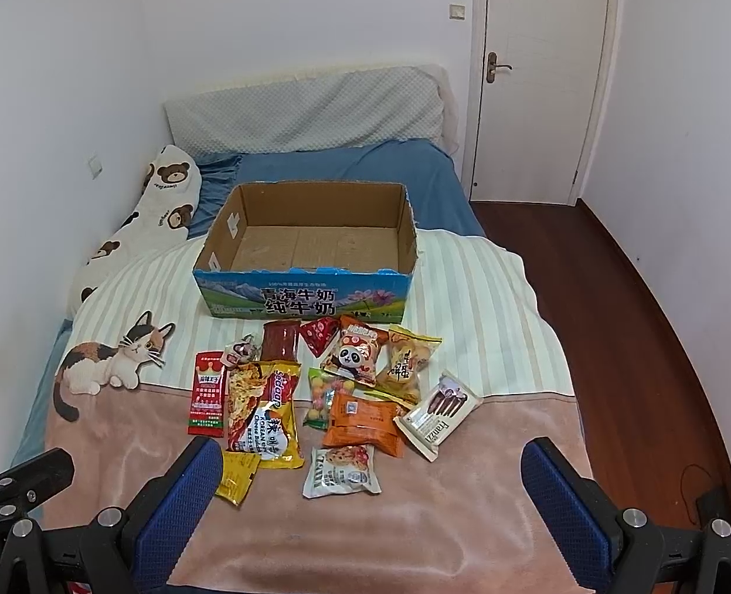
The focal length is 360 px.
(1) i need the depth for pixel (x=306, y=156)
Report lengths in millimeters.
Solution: 1759 millimeters
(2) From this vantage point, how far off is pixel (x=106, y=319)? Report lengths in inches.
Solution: 22.0 inches
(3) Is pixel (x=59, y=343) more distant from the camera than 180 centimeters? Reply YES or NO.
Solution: NO
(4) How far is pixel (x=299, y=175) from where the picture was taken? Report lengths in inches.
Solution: 63.8 inches
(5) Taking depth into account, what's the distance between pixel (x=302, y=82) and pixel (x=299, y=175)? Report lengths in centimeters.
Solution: 53.5 centimeters
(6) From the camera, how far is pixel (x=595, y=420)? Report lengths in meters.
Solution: 1.208 meters
